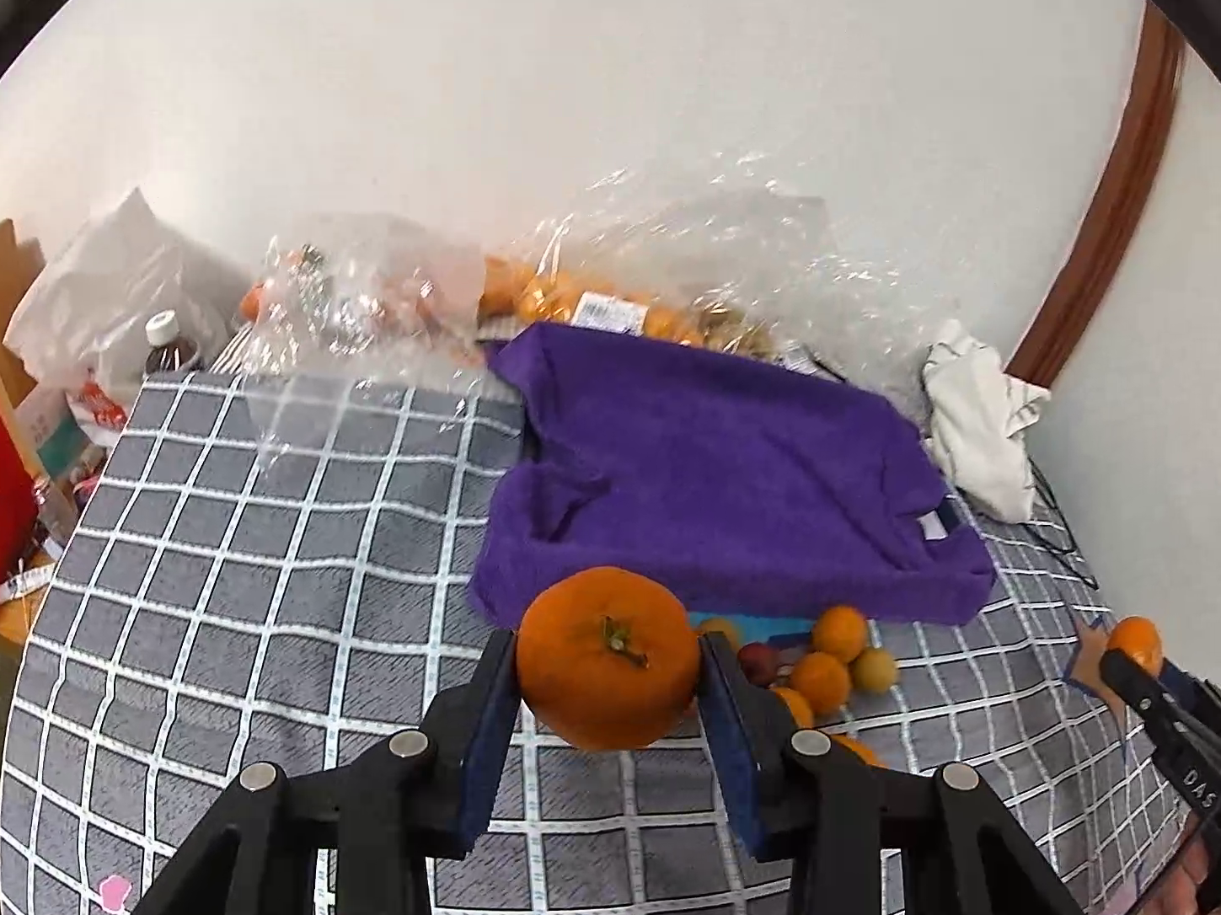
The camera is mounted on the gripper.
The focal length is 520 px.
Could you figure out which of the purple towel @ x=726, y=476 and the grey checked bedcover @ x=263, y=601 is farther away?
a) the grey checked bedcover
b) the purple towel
b
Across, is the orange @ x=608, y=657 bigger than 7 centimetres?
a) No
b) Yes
a
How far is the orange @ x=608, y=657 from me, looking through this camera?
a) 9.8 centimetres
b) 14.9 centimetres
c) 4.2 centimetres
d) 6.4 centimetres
a
